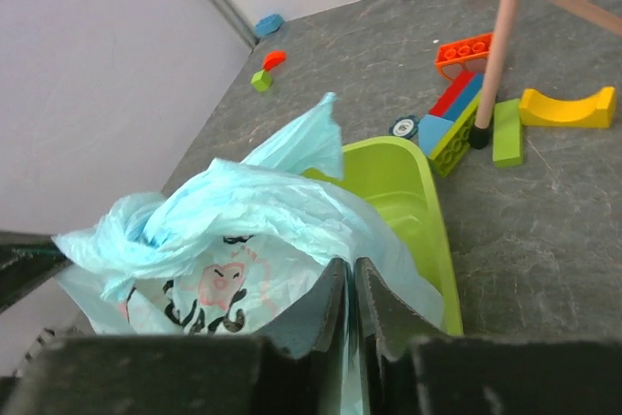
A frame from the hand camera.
**Question:** The gripper stays where it is. In which sideways direction in the picture should the yellow arch block at (567, 107) be moved to line up with it?
**Answer:** left

**Question:** Does shifting the gripper leftward increase its distance from the tripod leg at (493, 64)?
**Answer:** Yes.

**Question:** Is 10 centimeters forward too short, in the sense that the gripper's fingertips would stop short of the yellow arch block at (567, 107)?
**Answer:** Yes.

